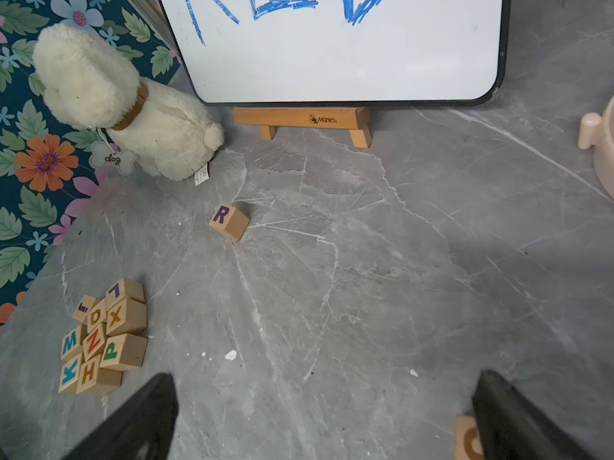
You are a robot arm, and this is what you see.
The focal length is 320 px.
Question: the spot at (x=282, y=441) further from lens than the spot at (x=204, y=156)
Answer: no

Question: the spot at (x=578, y=281) further from lens than the spot at (x=69, y=9)
Answer: no

Question: the spot at (x=374, y=192) further from lens than the spot at (x=137, y=207)
Answer: no

